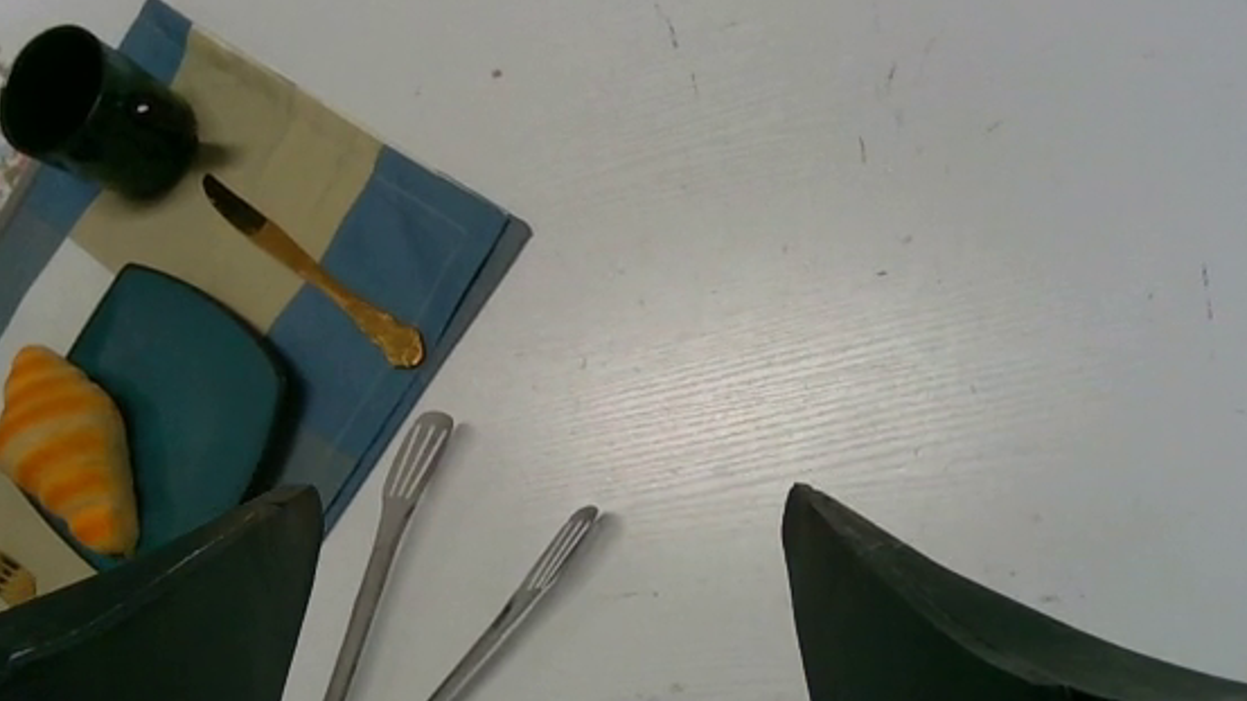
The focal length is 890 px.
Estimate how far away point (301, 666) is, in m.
0.523
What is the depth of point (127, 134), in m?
0.561
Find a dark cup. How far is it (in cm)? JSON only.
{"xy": [82, 109], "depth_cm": 59.3}
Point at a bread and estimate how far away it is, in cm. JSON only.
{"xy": [57, 442], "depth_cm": 54.1}
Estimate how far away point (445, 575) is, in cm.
50.0
